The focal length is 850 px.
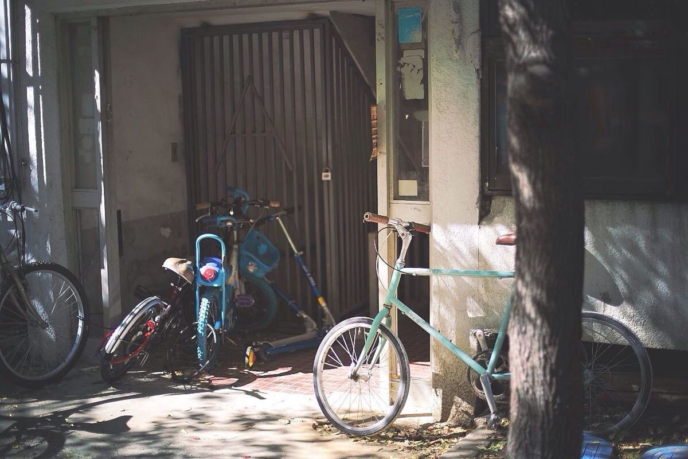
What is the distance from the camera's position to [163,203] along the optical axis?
28.7ft

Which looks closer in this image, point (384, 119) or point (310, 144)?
point (384, 119)

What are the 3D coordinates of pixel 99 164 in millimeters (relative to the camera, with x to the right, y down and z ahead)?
(-2180, -575, 7594)

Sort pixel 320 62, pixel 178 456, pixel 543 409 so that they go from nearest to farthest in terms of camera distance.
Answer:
pixel 543 409
pixel 178 456
pixel 320 62

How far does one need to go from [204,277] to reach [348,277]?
2.17 m

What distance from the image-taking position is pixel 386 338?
5.79 metres

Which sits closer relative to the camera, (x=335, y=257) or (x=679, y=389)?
(x=679, y=389)

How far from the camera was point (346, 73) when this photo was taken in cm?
871

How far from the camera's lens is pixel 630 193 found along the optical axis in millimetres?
5602

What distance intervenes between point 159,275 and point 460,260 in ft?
12.7

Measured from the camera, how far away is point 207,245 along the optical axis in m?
9.05

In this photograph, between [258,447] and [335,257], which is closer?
[258,447]

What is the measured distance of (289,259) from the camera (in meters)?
8.91

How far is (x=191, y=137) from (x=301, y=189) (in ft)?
4.19

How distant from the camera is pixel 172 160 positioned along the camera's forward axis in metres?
8.88

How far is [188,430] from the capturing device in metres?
6.10

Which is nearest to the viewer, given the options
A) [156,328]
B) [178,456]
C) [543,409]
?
[543,409]

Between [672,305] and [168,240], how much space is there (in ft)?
17.0

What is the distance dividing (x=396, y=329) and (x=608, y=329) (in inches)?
61.4

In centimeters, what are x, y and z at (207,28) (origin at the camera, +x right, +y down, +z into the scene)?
(-141, -206, 877)

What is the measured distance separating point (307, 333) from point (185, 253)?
1.84 m

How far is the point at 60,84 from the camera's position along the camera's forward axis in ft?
24.9

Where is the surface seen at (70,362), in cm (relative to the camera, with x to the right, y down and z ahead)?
(-234, 113, 729)
